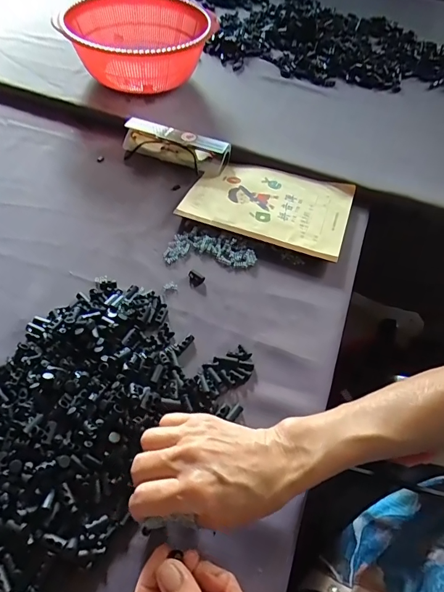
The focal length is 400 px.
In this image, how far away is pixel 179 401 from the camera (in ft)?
1.19

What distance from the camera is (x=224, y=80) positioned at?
76.0 centimetres

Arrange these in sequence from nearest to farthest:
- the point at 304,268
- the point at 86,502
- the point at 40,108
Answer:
the point at 86,502
the point at 304,268
the point at 40,108

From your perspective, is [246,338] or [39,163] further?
[39,163]

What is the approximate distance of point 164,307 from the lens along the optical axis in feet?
1.42

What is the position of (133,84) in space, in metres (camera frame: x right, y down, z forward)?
(-0.141, -0.338, 0.643)

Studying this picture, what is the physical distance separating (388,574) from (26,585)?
254 millimetres

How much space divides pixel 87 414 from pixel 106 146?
417 millimetres

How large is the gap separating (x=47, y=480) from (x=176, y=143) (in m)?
0.45

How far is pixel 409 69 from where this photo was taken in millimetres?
790

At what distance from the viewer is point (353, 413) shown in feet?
1.02

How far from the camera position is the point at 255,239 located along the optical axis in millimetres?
496

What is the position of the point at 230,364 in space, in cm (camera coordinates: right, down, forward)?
(0.9, 6.8, 39.8)

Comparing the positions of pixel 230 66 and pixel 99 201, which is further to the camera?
pixel 230 66

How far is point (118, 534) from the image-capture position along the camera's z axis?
30.8 cm

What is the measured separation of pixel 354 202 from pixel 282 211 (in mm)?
107

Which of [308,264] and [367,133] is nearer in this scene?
[308,264]

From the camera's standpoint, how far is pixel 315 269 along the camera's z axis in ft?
1.58

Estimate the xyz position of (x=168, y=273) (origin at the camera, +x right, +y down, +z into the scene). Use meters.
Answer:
(-0.063, -0.026, 0.468)

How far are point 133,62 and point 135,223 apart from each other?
0.27 metres

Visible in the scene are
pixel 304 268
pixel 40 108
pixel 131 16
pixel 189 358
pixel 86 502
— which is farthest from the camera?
pixel 131 16

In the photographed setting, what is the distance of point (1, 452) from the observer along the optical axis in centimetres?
32.8

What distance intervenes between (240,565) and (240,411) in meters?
0.12
